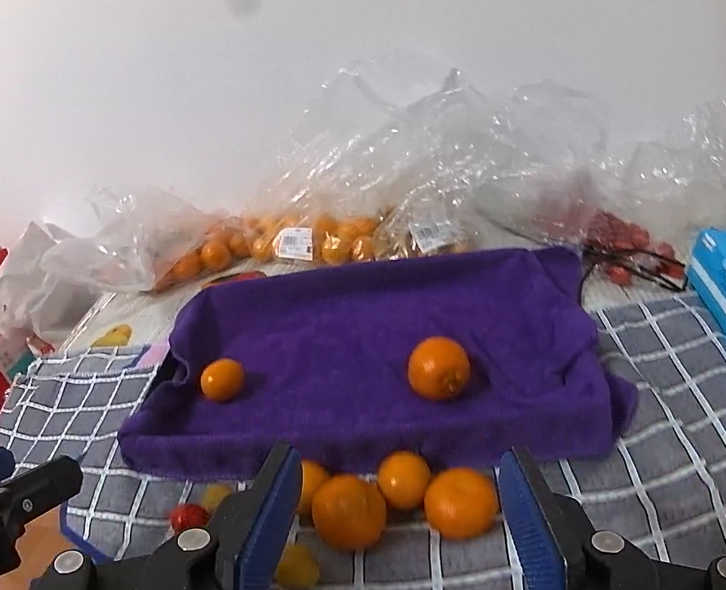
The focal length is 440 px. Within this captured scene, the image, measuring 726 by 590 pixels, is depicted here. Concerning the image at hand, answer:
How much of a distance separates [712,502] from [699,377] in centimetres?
11.7

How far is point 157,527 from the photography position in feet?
0.801

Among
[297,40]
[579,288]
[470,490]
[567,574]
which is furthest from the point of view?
[297,40]

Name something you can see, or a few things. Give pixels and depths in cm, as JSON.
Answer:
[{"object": "purple towel", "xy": [336, 314], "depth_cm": 41.5}]

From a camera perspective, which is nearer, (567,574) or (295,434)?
(567,574)

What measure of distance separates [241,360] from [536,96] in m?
0.331

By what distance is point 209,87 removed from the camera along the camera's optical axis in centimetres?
52.6

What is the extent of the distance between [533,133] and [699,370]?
229 millimetres

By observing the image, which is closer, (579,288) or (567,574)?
(567,574)

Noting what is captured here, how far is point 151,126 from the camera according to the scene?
0.564 m

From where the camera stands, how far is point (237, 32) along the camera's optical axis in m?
0.484

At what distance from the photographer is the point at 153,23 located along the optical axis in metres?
0.481

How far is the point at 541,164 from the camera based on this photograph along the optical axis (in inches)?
14.61

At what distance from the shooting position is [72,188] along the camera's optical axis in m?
0.631

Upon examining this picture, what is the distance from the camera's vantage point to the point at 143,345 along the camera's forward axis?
43.5 cm

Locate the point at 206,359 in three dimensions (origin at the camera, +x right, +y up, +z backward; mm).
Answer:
(-141, -55, -377)

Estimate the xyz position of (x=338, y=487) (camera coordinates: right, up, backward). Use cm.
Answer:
(-1.5, -10.2, -22.0)

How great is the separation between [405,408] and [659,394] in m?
0.188
